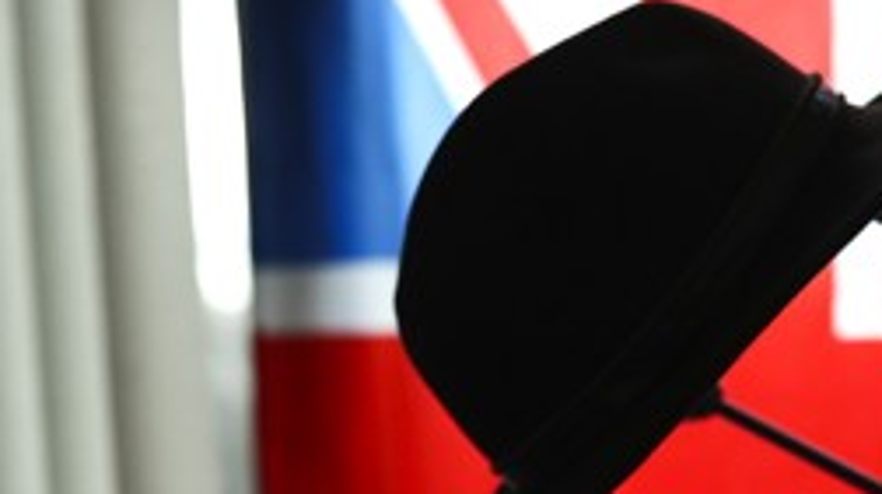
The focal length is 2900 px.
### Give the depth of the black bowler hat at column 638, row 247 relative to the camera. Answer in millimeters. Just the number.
1057

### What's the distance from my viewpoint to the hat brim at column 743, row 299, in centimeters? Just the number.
103.4

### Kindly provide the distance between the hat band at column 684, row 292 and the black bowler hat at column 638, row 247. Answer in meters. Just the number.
0.027

